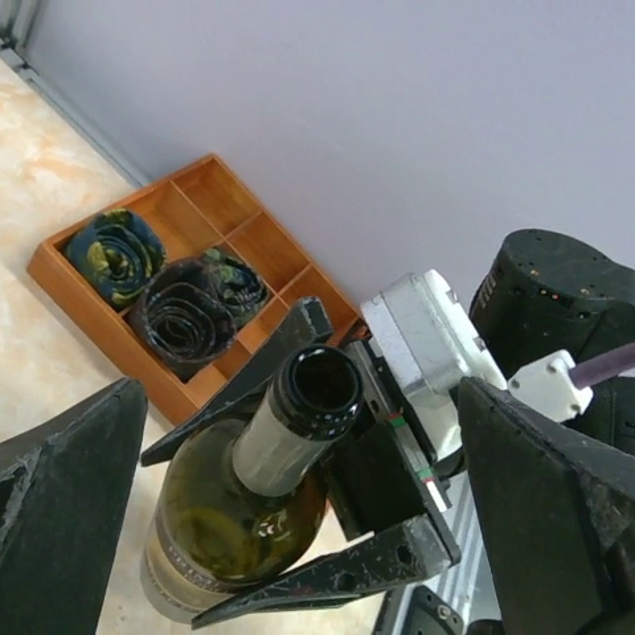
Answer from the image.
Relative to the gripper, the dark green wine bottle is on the left.
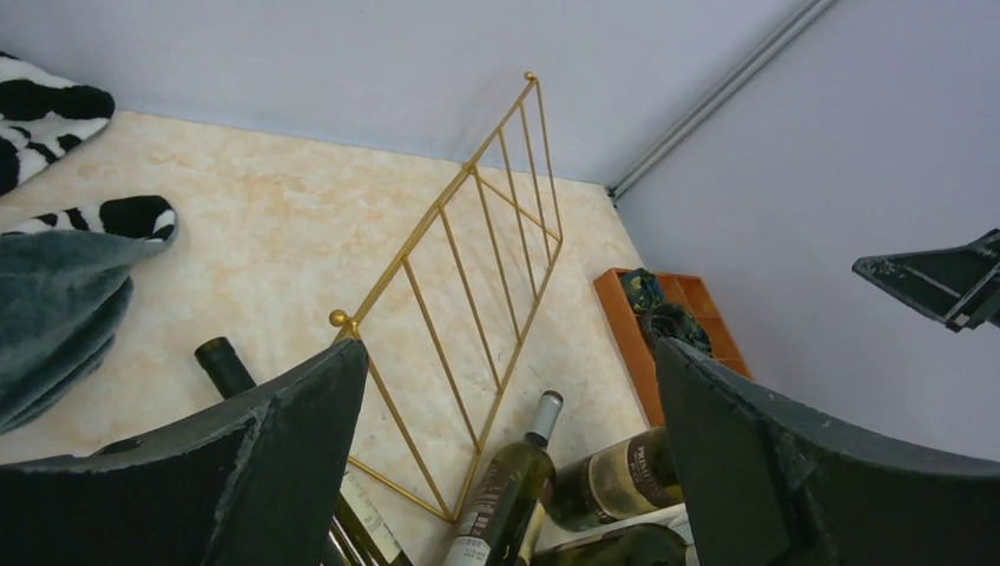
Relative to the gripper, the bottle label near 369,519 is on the left.
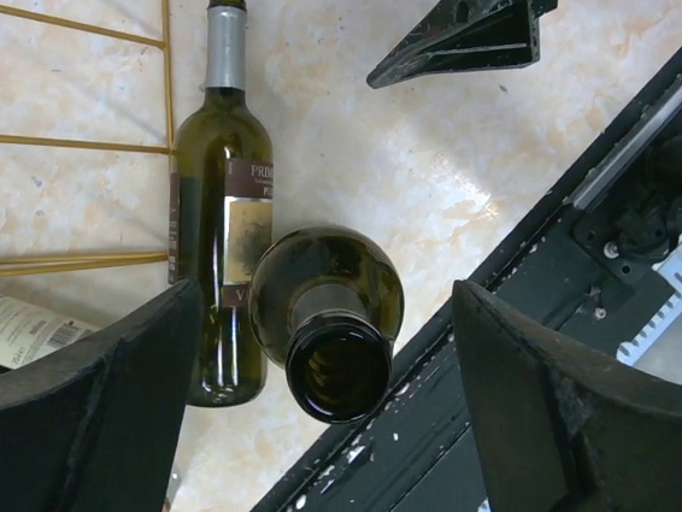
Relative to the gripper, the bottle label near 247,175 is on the left.
